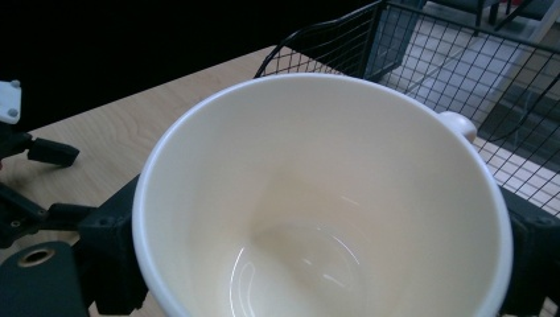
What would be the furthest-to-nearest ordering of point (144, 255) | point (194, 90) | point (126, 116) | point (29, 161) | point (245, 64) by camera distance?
point (245, 64) → point (194, 90) → point (126, 116) → point (29, 161) → point (144, 255)

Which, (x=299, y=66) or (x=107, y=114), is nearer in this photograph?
(x=107, y=114)

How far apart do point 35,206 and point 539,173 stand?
544mm

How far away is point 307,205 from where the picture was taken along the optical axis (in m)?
0.121

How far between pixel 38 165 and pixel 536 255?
1.368ft

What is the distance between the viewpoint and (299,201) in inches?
4.73

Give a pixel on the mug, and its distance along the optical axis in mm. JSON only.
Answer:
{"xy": [316, 205], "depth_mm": 121}

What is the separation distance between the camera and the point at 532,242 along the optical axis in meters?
0.061

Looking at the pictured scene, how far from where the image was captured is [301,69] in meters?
0.539

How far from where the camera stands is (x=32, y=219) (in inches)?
8.69

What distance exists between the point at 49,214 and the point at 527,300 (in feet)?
0.968

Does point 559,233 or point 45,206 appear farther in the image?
point 45,206

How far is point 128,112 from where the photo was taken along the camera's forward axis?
40.0 centimetres

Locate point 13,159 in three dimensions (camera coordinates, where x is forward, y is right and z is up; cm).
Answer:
(32.5, -30.3, -0.1)

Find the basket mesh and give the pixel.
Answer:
[461,60]

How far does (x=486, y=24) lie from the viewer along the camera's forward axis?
2.442 metres

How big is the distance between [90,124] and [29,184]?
105 mm

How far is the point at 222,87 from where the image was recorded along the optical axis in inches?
18.20

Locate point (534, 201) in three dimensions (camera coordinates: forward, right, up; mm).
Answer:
(327, 292, -50)
